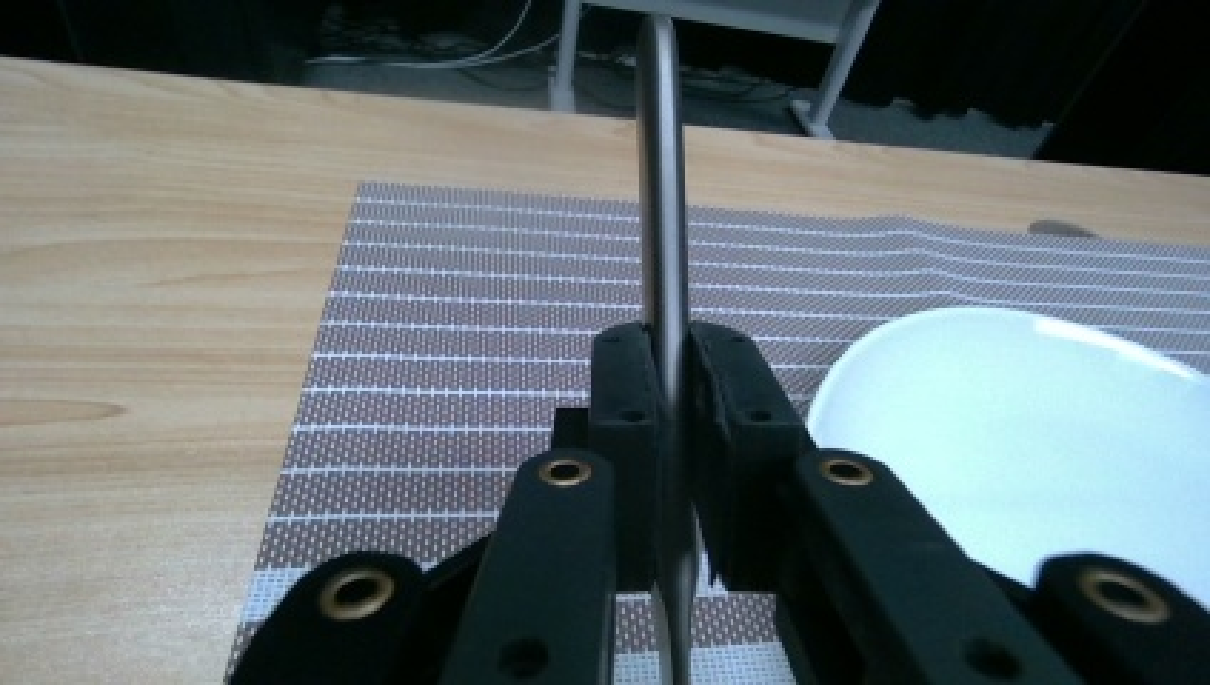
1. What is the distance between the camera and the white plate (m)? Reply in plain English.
The distance from the camera to the white plate is 0.196 meters.
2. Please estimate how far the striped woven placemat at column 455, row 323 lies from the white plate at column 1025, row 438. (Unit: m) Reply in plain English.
In the real scene, the striped woven placemat at column 455, row 323 and the white plate at column 1025, row 438 are separated by 0.186 meters, point to point.
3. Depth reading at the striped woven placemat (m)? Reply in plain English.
The striped woven placemat is at a depth of 0.195 meters.
